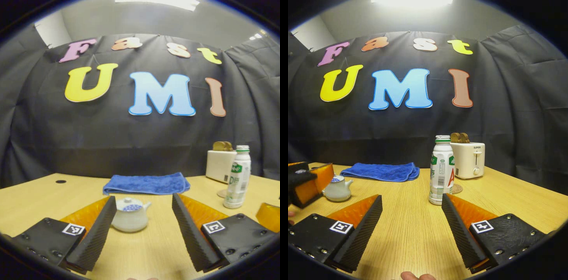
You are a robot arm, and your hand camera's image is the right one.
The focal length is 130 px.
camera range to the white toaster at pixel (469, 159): 47.6 cm
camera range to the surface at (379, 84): 61.1 cm
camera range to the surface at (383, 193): 33.9 cm
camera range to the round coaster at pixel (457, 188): 39.9 cm
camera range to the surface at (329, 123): 57.0 cm
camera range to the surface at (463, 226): 7.3 cm
